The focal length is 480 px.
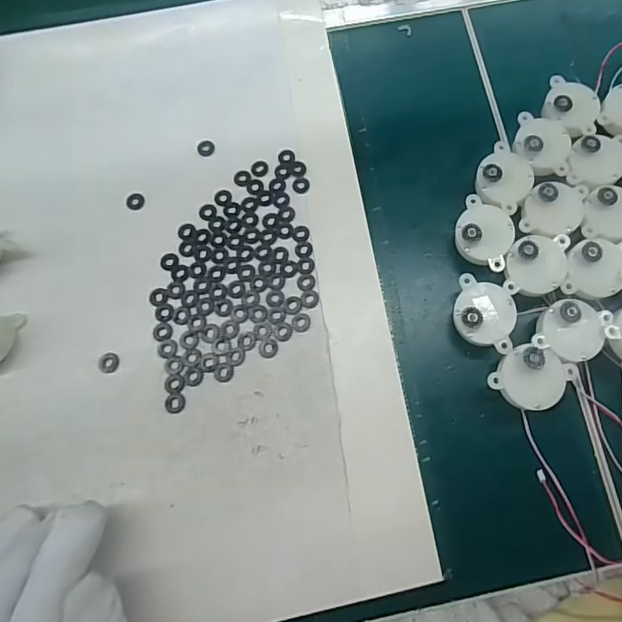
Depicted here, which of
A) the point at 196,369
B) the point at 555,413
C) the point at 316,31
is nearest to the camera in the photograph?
the point at 555,413

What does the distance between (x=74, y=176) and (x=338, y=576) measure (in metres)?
0.275

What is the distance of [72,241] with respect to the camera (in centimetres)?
31.5

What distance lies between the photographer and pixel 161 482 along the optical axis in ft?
0.912

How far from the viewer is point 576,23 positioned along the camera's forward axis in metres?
0.290

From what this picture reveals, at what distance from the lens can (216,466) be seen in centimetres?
27.5

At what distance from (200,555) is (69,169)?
235 millimetres

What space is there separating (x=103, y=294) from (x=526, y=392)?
24.2cm

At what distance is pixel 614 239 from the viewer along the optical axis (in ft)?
0.780

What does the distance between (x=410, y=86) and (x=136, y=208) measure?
192 millimetres

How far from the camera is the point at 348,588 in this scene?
0.259 metres

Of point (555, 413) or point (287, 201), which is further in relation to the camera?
point (287, 201)

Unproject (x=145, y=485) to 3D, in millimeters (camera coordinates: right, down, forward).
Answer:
(-81, 86, 280)

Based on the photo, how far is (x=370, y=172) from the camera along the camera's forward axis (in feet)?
0.970

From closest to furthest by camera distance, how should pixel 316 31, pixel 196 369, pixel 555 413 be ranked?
1. pixel 555 413
2. pixel 196 369
3. pixel 316 31

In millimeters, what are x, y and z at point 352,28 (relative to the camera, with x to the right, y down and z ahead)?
(28, -198, 315)

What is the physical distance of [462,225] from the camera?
252mm

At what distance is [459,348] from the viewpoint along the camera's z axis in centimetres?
26.9

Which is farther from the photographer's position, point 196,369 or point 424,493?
point 196,369

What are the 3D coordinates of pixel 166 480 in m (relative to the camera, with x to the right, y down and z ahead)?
(-0.071, 0.084, 0.278)

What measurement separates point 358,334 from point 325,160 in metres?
0.112

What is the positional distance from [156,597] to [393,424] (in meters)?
0.138

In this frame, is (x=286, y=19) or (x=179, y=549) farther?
(x=286, y=19)
